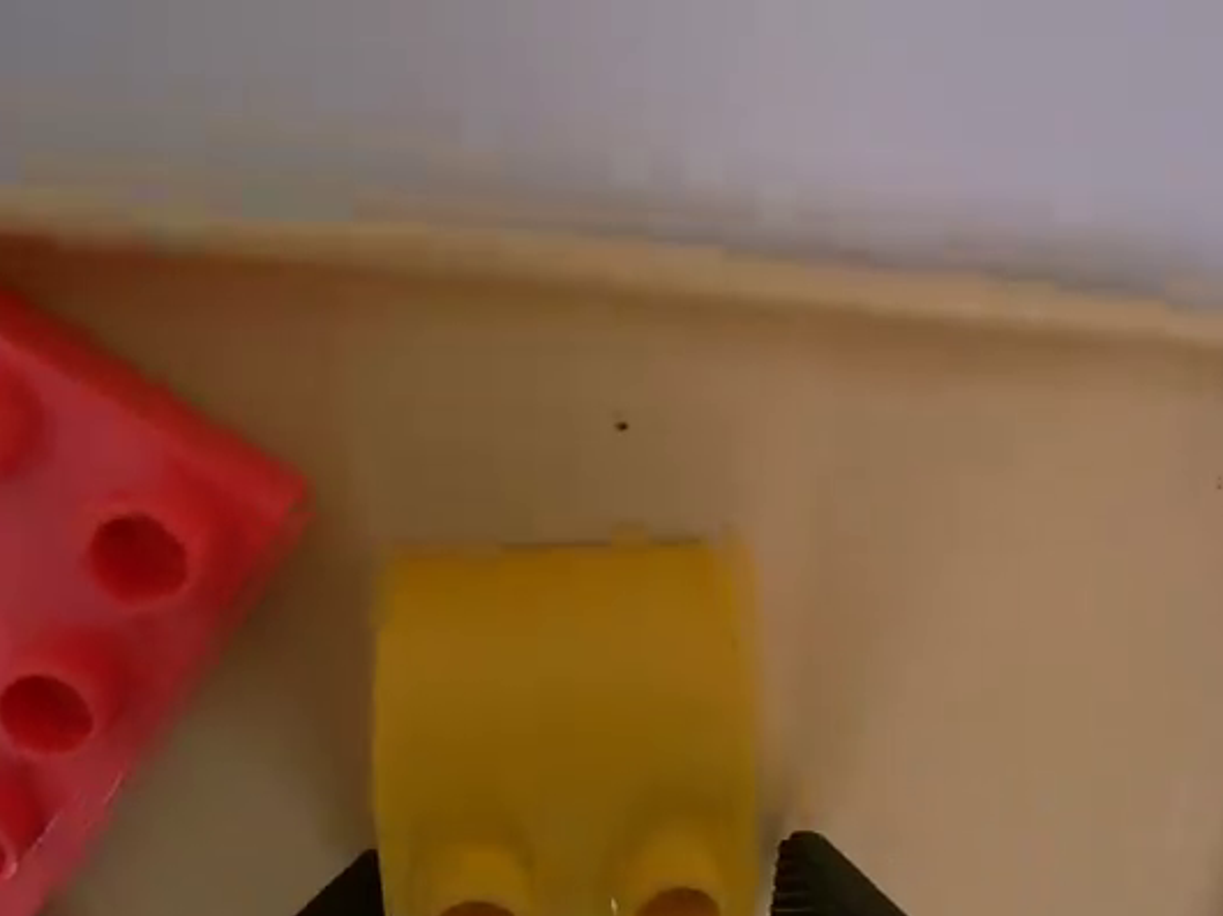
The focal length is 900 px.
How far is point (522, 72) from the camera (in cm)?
7.2
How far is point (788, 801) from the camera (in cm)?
9.4
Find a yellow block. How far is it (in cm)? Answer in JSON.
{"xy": [564, 670], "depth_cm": 6.7}
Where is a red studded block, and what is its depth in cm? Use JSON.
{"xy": [47, 658], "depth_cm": 6.8}
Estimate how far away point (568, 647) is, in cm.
6.7
